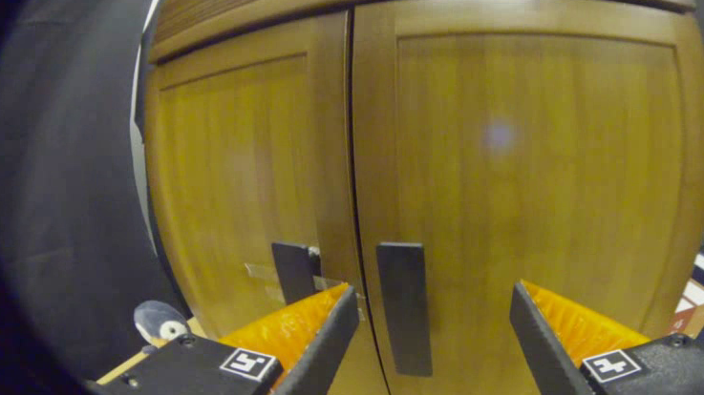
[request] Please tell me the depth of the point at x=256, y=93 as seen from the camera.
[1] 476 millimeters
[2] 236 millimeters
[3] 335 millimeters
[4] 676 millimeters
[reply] 2
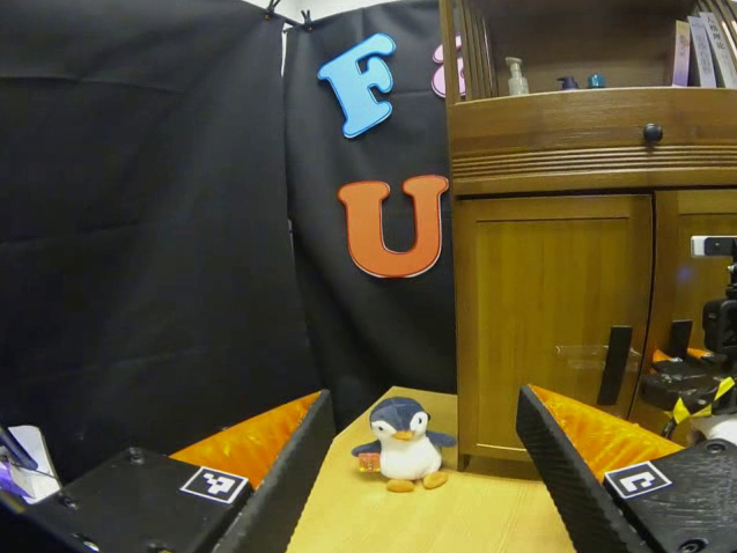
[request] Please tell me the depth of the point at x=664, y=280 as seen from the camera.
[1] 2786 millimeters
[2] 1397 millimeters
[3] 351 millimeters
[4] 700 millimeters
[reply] 3
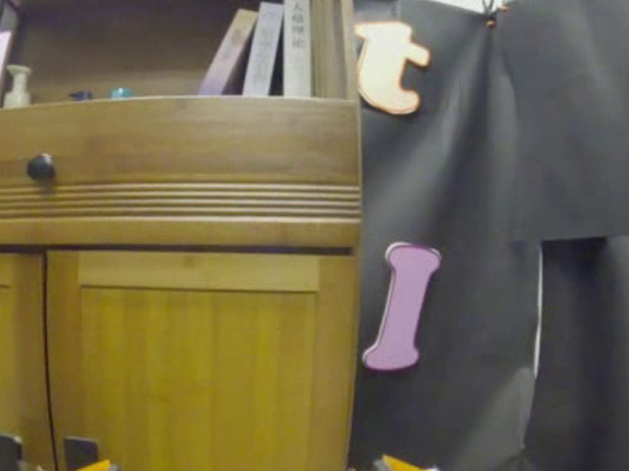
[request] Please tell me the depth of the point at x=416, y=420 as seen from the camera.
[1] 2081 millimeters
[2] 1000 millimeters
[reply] 2
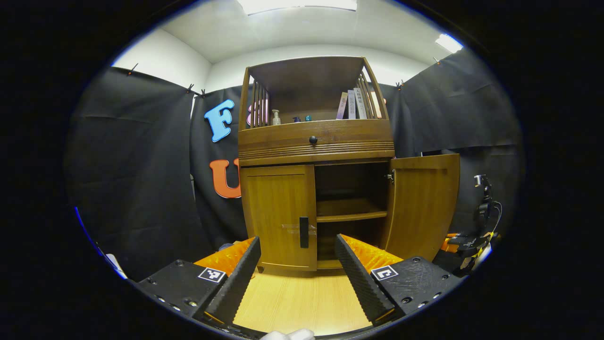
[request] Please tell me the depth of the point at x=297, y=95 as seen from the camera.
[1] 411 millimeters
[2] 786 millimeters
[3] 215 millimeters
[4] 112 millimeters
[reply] 2
